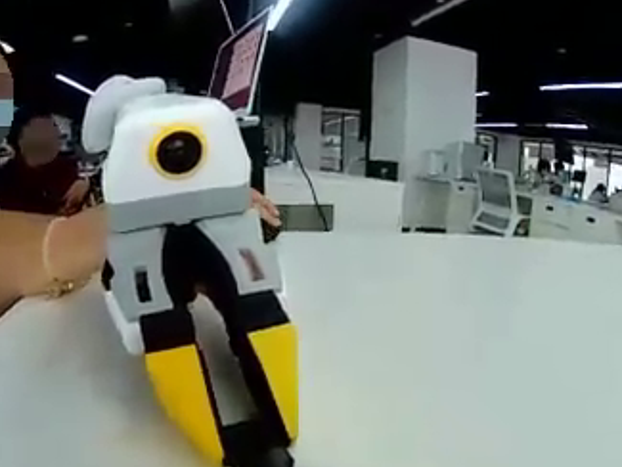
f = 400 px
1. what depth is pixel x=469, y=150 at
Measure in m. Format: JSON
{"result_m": 4.008}
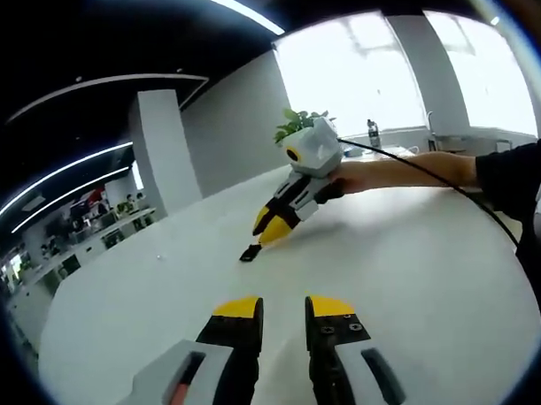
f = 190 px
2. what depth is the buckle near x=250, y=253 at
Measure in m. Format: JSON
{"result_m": 0.281}
